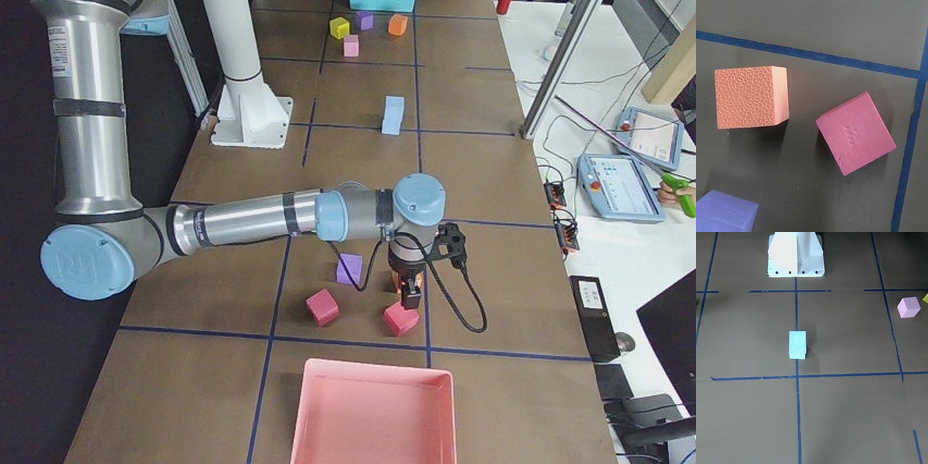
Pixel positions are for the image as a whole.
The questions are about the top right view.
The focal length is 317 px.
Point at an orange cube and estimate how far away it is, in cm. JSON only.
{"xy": [752, 97], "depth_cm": 31.8}
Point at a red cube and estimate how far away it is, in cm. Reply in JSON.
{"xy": [856, 132], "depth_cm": 31.5}
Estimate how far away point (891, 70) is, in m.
0.371
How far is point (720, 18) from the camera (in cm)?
38.3
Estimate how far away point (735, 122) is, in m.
0.318
